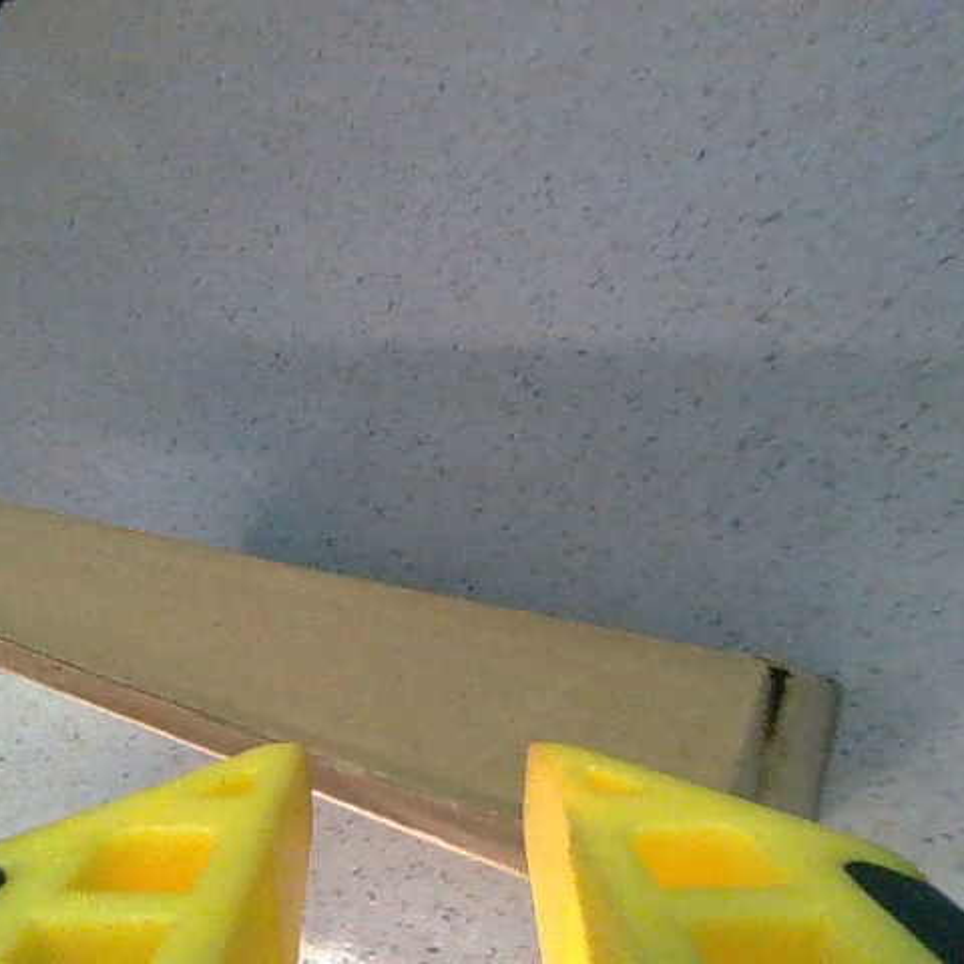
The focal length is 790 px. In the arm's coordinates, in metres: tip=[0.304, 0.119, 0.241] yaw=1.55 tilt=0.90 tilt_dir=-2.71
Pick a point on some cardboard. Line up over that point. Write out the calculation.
Cardboard: at (416, 697)
Going straight down, the gripper lands at: (719, 758)
Offset right in the image: about -0.030 m
Offset up in the image: about 0.014 m
Image right, in the arm's axes = (cos(yaw), sin(yaw)) = (cos(1.55), sin(1.55)) = (0.021, 1.000)
Image up, in the arm's axes = (-sin(yaw), cos(yaw)) = (-1.000, 0.021)
Move = offset right * image right + offset up * image up = -0.030 * (0.021, 1.000) + 0.014 * (-1.000, 0.021) = (-0.015, -0.030) m
New position = tip + move = (0.304, 0.119) + (-0.015, -0.030) = (0.289, 0.089) m
Distance to move = sqrt((-0.015)^2 + (-0.030)^2) = 0.034 m
Already lined up (within 0.02 m)? 0.034 >= 0.02, so no
